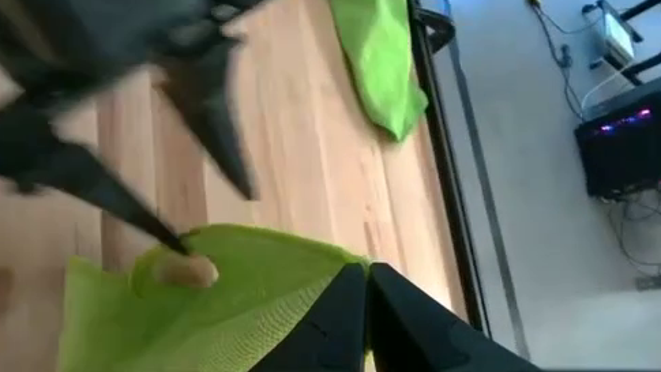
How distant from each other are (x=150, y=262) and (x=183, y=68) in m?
0.208

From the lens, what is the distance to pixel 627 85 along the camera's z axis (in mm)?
3204

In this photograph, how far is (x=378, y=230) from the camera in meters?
0.516

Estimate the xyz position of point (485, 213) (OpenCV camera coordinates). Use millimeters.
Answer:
(744, 132, 2130)

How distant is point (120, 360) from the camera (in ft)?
1.018

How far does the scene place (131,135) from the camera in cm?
38.7

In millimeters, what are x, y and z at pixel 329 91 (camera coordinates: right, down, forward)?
(-2, -113, 541)

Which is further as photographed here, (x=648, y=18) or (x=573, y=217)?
(x=648, y=18)

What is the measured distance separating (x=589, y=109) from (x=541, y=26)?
2.148 ft

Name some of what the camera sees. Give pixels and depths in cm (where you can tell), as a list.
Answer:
- pale wooden table (301,132): 49.7 cm
- soft lime green microfiber towel (217,322)

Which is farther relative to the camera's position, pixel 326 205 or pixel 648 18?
pixel 648 18

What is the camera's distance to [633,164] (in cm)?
265.9

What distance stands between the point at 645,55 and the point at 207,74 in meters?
3.905

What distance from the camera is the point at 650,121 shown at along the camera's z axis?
8.498 feet

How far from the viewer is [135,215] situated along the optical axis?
7.17 inches

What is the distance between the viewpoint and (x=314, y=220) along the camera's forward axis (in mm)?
468

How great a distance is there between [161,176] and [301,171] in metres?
0.149

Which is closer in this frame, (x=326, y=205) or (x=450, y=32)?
(x=326, y=205)
